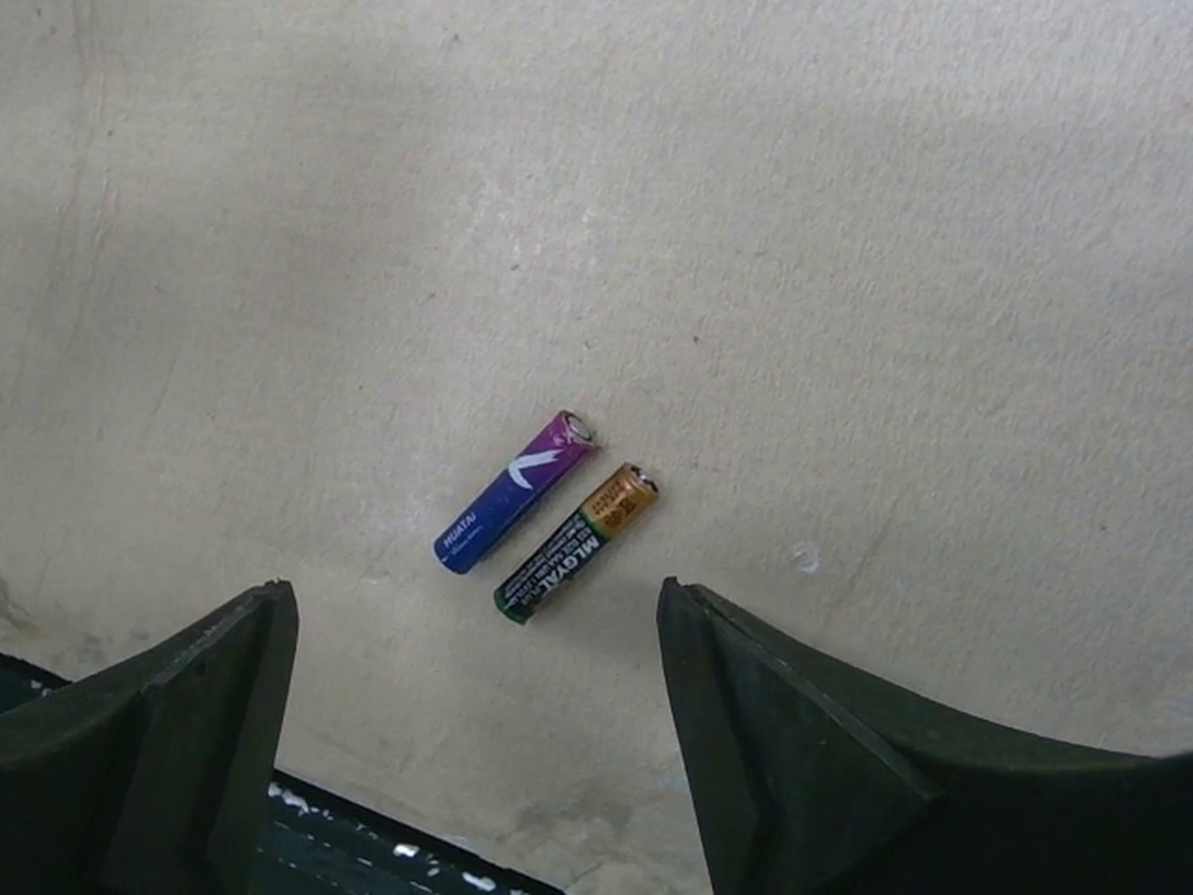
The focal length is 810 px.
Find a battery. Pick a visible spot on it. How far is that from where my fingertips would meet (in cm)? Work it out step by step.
Where the fingertips would meet: pixel (477, 602), depth ~ 14.8 cm
Battery: pixel (558, 448), depth ~ 16.5 cm
Forward = object depth - fingertip depth = 16.5 - 14.8 = 1.7 cm
Right of the fingertips ~ 1.6 cm
Down from the fingertips ~ -2.8 cm
Total distance = sqrt(forward**2 + right**2 + down**2) = sqrt(1.7**2 + 1.6**2 + (-2.8)**2) = 3.6 cm
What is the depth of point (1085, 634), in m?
0.145
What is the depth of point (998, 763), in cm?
6.6
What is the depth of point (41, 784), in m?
0.065
